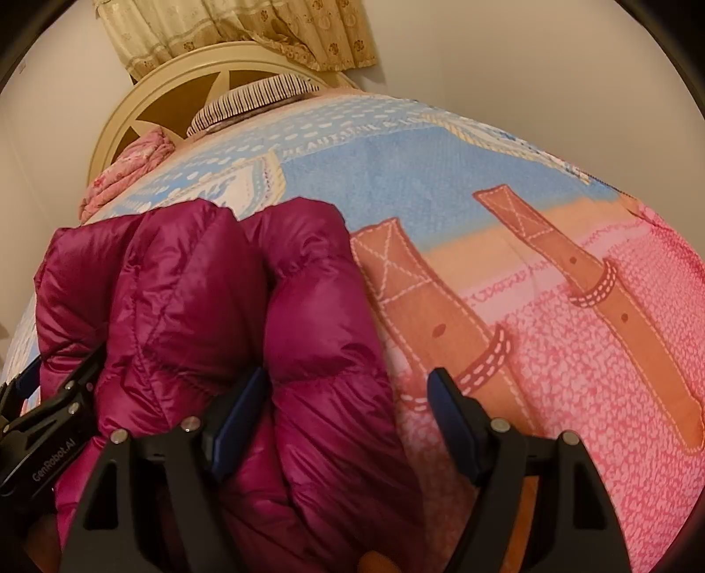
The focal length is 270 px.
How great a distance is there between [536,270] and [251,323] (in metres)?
0.169

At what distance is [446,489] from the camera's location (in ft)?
0.276

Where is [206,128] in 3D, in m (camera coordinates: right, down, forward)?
(-0.634, -0.790, 0.931)

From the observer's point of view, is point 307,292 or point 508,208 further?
point 508,208

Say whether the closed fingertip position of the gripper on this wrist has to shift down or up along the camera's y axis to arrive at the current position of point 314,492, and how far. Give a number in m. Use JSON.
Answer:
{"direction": "down", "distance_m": 0.024}

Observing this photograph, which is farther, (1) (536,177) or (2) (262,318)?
(1) (536,177)

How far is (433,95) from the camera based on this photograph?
4.391 ft

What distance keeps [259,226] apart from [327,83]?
156.7 cm

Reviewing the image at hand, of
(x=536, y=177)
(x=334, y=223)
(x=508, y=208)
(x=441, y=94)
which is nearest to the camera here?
(x=334, y=223)

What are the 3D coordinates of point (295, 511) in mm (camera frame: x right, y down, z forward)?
(-16, 67, 66)

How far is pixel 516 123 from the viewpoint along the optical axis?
93.5 centimetres

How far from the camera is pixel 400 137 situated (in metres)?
0.342

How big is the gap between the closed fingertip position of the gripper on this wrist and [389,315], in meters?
0.041

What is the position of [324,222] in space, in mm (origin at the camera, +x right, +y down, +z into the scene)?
(-11, -39, 128)

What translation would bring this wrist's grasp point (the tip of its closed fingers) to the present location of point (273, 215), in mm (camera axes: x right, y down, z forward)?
(-39, -82, 5)

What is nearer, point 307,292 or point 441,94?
point 307,292

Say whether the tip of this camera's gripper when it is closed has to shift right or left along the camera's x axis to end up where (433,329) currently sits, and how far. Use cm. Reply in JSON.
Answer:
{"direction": "right", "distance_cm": 4.4}

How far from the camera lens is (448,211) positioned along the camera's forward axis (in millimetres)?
199

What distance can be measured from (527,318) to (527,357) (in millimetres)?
24

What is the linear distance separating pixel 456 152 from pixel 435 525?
0.358m

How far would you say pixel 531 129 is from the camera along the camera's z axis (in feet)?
2.829

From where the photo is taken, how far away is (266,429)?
0.088 m

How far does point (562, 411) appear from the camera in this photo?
0.285ft

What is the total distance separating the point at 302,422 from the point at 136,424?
0.068 m

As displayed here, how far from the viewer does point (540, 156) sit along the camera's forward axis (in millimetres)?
288

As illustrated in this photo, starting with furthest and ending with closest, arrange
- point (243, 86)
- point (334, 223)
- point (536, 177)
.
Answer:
point (243, 86) → point (536, 177) → point (334, 223)

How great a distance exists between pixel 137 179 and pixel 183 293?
124.6 cm
